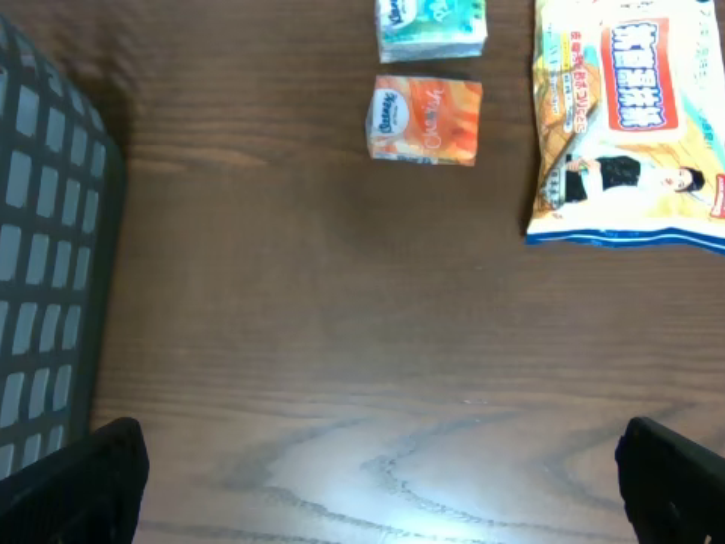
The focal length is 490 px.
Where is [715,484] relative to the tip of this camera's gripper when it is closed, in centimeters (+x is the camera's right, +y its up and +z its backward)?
(4.7, 0.4, 2.9)

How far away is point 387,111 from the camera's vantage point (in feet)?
1.068

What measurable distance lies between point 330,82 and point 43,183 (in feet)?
0.652

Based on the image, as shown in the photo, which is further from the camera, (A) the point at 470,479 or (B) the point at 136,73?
(B) the point at 136,73

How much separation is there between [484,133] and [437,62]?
0.206 ft

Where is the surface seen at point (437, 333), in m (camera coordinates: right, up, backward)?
(0.051, -0.042, -0.334)

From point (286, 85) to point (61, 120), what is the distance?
0.504 feet

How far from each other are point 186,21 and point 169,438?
1.007ft

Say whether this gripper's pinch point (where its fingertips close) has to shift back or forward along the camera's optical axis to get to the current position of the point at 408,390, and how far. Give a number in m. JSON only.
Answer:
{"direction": "forward", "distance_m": 0.236}

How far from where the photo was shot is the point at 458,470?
0.323 metres

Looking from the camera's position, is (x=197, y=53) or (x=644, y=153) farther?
(x=197, y=53)

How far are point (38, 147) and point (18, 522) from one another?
236 mm

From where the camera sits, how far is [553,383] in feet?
1.063

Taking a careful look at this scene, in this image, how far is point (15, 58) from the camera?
22.9 cm

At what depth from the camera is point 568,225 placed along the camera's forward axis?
30.9 cm

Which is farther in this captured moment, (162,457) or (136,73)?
(136,73)

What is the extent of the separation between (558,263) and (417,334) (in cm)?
10.8

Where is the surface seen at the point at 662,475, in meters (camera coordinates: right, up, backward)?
(0.049, -0.033, -0.077)

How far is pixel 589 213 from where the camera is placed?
11.95 inches

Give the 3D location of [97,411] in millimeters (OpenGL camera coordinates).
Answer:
(-185, -98, -346)

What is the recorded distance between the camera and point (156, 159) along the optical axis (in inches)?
14.32

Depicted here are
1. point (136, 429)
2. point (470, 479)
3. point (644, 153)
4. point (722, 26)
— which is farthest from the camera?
point (722, 26)

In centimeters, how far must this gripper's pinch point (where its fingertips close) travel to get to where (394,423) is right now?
24.5

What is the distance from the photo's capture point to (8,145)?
22.8cm

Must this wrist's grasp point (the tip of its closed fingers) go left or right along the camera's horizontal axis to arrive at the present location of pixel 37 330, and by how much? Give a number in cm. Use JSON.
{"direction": "left", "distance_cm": 17.4}

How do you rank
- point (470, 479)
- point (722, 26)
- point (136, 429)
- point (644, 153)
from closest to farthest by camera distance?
1. point (136, 429)
2. point (644, 153)
3. point (470, 479)
4. point (722, 26)

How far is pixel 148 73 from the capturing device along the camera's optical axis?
0.372 m
